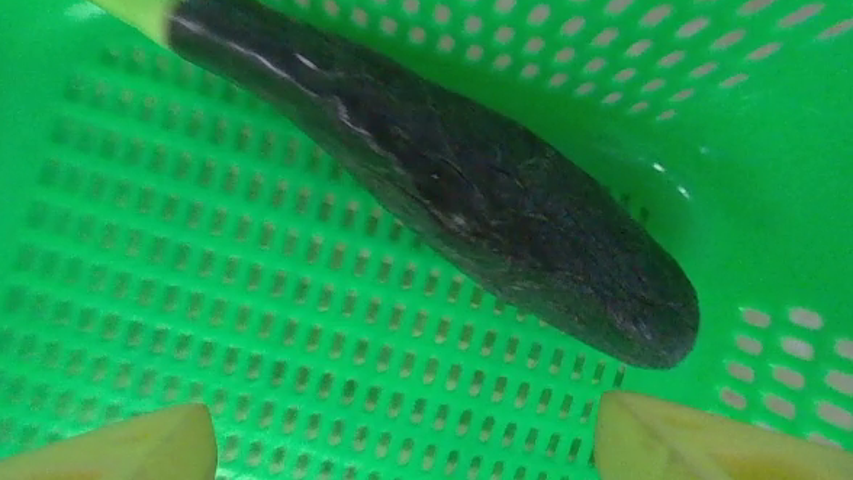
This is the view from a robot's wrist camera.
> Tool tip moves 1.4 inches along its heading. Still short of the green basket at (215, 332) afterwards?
yes
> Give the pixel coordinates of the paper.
This photo doesn't show any paper.
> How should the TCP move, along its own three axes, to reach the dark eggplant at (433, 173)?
0.3 inches to the right, 1.0 inches up and 1.8 inches forward from the fingertips.
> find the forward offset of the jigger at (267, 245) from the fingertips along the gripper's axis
I can't see the jigger here.
